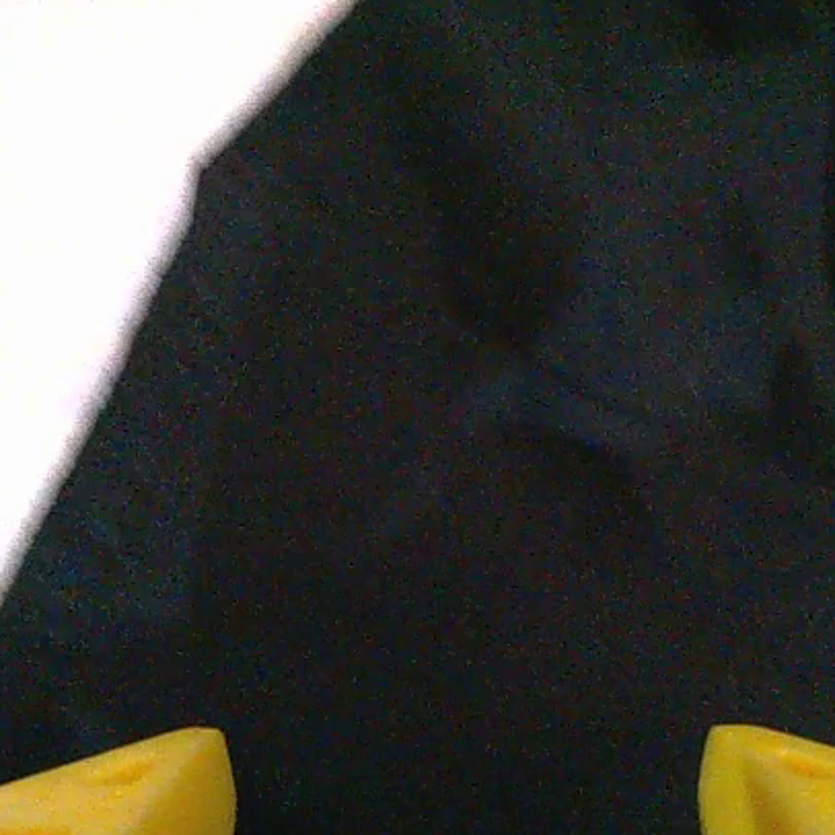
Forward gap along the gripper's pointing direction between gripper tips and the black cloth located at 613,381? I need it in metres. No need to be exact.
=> Roughly 0.05 metres.
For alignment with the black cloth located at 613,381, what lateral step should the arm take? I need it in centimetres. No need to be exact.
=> Right: 2 centimetres.
